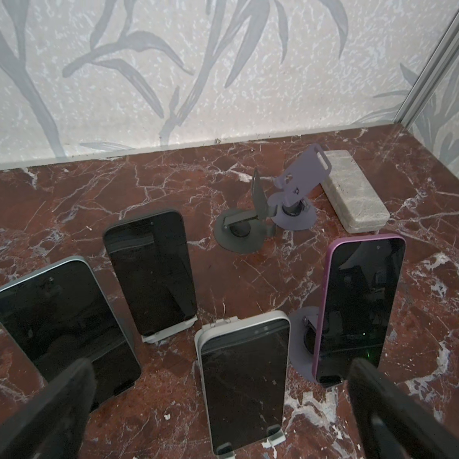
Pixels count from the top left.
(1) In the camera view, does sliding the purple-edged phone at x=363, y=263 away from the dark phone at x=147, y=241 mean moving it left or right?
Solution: Right
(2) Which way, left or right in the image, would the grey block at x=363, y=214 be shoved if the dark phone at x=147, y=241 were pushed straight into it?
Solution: Right
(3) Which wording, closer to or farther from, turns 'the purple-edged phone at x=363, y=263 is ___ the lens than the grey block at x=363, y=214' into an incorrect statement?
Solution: Farther from
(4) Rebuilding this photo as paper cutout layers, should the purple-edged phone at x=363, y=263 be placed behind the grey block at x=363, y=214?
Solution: No
